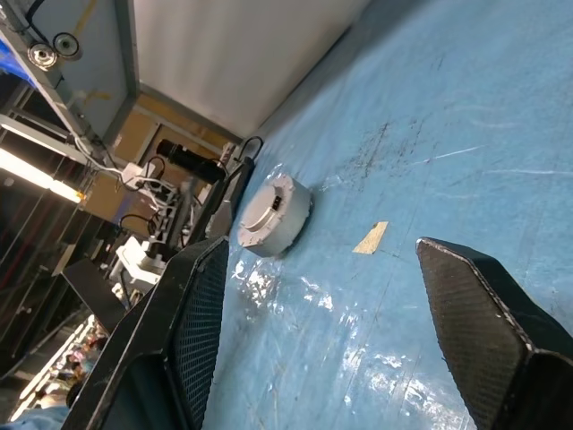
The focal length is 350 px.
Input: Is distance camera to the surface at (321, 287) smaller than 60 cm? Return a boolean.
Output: True
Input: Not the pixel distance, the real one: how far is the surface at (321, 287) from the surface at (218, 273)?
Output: Close to 19.0 cm.
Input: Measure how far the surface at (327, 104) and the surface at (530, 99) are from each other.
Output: Just about 37.4 cm.
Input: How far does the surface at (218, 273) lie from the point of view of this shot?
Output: Its depth is about 9.3 cm.
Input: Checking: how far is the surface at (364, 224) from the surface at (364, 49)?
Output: It comes to 34.4 cm.
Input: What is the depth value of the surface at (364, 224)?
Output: That's 26.4 cm.
